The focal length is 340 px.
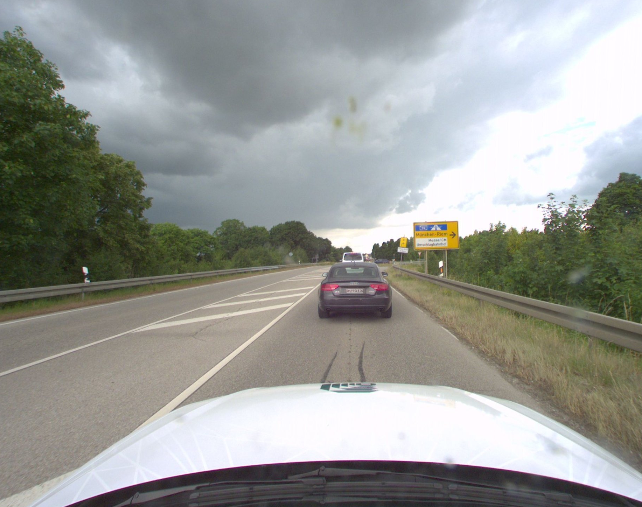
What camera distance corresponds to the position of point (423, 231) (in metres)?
18.0

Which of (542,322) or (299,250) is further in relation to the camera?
(299,250)

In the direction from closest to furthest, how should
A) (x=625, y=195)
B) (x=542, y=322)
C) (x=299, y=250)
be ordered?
(x=542, y=322) < (x=625, y=195) < (x=299, y=250)

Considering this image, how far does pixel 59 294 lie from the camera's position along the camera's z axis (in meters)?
11.4

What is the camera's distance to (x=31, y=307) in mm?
10748

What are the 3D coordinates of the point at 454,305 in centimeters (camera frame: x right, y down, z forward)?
(346, 132, 849)

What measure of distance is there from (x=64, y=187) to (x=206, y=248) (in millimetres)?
63787

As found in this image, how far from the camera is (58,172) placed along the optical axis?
1215 centimetres

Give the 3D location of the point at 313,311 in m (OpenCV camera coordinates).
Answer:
(-0.16, 1.62, 9.68)

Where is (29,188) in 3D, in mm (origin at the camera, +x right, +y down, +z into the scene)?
(-9946, -2203, 12431)

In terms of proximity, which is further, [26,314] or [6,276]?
[6,276]

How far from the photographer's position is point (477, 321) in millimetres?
6371

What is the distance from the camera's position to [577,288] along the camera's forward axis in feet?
24.1

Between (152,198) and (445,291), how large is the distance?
2069cm

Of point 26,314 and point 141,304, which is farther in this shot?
point 141,304

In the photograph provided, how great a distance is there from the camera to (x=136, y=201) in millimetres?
20843

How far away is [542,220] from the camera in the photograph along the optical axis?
8.81 m

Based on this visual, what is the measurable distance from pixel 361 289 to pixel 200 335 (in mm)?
3442

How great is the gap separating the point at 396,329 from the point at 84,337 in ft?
20.3

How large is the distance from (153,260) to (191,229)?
57881mm

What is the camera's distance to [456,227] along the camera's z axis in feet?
58.2

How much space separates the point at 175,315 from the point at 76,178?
7146 millimetres

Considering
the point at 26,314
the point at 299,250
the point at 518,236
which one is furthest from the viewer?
the point at 299,250
